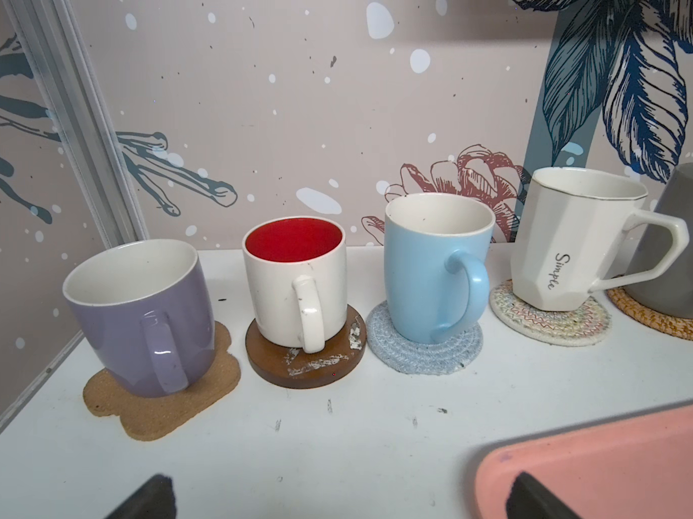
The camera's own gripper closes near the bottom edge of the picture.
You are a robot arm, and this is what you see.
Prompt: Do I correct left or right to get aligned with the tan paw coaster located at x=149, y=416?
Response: left

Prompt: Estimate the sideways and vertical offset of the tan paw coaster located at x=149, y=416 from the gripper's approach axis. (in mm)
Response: left by 135; down by 98

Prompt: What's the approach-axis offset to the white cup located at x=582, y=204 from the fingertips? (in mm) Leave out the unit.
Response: 199

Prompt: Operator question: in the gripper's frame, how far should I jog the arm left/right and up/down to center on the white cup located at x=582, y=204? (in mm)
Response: right by 192; up by 28

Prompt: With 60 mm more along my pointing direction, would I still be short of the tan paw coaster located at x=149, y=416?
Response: yep

